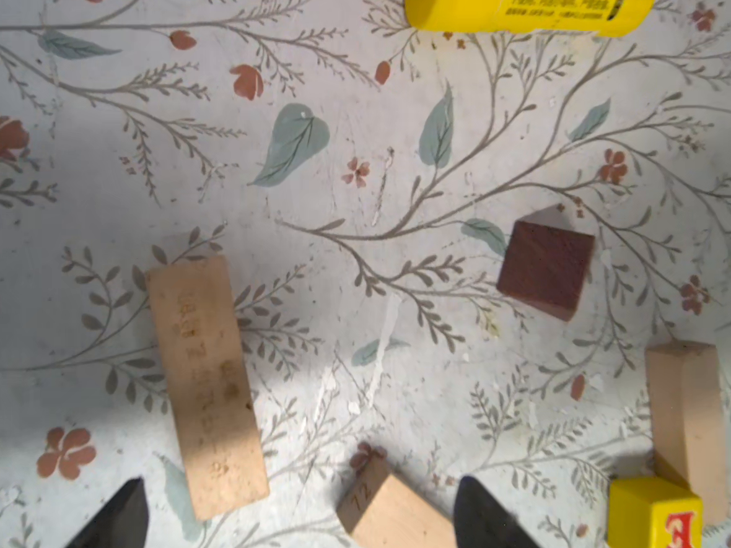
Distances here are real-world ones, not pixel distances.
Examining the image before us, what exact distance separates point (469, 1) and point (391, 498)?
0.165 metres

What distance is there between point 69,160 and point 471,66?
155mm

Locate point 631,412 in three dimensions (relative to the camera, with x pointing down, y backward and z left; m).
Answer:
(0.060, -0.219, -0.121)

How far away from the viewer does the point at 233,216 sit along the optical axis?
14.1 centimetres

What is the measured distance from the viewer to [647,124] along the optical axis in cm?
21.8

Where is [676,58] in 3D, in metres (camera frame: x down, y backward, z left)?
(-0.097, -0.224, -0.145)

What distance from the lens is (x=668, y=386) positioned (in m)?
0.214

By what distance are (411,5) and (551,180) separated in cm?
9.2

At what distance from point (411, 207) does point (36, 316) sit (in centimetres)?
13.6

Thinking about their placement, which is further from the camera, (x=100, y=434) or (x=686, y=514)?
(x=686, y=514)

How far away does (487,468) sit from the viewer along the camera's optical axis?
187mm

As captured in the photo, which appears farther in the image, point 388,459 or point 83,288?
point 388,459

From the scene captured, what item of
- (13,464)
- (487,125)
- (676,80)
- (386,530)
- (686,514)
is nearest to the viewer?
(13,464)

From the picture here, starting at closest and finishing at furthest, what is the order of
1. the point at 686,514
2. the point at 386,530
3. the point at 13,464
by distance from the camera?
1. the point at 13,464
2. the point at 386,530
3. the point at 686,514

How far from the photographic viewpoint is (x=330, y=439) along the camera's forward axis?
0.158 metres

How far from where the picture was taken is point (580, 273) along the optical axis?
0.581ft

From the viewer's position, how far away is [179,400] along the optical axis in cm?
12.2

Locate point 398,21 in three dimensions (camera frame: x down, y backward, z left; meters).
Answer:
(-0.092, -0.164, -0.011)

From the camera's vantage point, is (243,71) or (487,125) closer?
(243,71)

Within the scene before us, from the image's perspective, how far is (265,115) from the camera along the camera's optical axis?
0.144 meters

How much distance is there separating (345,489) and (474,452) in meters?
0.057

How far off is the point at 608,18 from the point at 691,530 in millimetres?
202

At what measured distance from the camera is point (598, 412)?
0.210m
